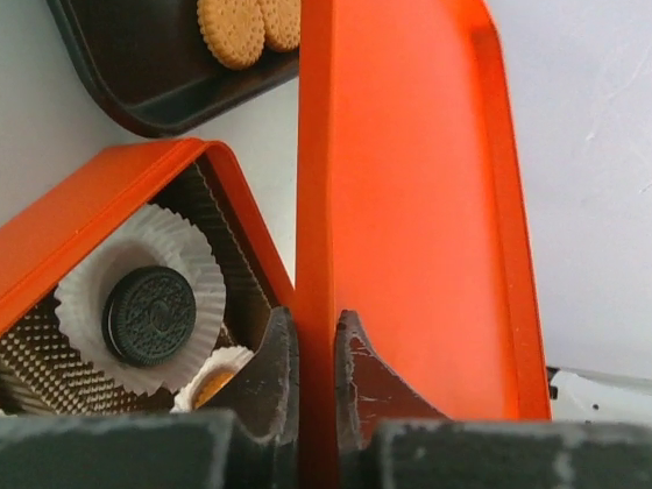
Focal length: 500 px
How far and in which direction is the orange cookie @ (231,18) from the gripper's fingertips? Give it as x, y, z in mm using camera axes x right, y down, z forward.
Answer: -50, -148, 120
